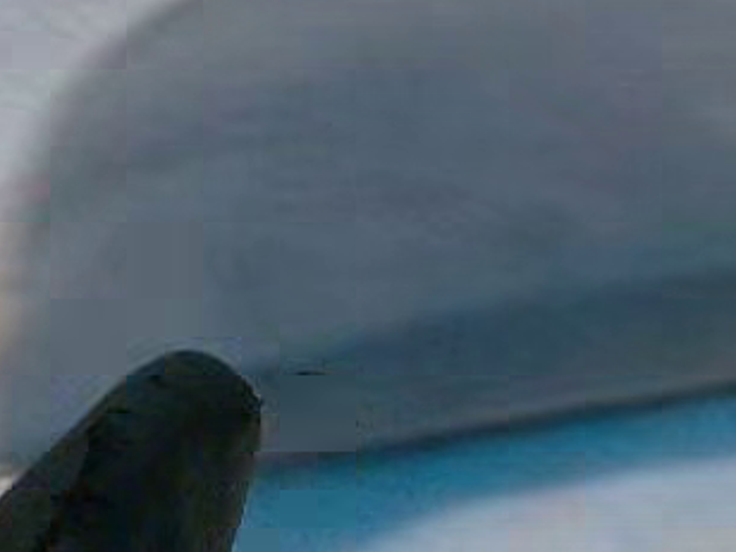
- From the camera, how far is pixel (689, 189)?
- about 25.5 centimetres
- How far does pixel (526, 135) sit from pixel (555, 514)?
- about 12.0 centimetres
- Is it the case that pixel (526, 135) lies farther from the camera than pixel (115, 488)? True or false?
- true
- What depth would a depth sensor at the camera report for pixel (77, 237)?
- about 26.6 centimetres
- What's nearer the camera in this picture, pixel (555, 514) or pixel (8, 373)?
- pixel (8, 373)
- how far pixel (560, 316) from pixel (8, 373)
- about 14.4 centimetres
